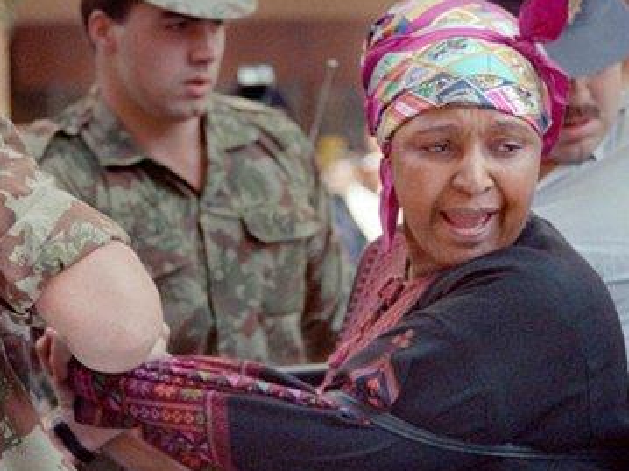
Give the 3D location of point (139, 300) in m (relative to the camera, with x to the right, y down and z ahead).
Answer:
(-0.20, 0.07, 2.13)

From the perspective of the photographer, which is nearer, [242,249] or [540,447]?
[540,447]

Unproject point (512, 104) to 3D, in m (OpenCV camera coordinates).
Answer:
(0.24, -0.16, 2.29)

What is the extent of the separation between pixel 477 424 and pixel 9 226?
23.2 inches

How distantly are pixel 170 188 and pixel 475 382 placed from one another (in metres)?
1.57

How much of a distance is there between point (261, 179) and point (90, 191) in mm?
377

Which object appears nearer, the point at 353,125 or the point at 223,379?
the point at 223,379

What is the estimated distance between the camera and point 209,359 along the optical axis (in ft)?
7.97

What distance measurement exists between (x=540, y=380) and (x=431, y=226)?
0.82 ft

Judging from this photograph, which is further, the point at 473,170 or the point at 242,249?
the point at 242,249

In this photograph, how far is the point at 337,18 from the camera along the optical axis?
18.8 metres

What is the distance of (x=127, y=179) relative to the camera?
12.0ft

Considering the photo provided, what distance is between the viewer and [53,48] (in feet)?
64.1

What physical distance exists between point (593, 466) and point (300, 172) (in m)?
1.74

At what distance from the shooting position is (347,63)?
1843cm

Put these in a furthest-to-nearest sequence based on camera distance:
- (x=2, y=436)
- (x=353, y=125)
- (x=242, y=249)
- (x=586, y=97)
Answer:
(x=353, y=125) > (x=242, y=249) > (x=586, y=97) > (x=2, y=436)

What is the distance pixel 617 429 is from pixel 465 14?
535 millimetres

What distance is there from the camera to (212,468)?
93.1 inches

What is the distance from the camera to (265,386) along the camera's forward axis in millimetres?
2339

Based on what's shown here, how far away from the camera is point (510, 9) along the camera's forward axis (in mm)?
2820

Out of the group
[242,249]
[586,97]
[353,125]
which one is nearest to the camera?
[586,97]

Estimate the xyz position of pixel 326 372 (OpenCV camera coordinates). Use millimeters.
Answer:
(16, 181, 2524)

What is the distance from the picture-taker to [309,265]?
3893 millimetres
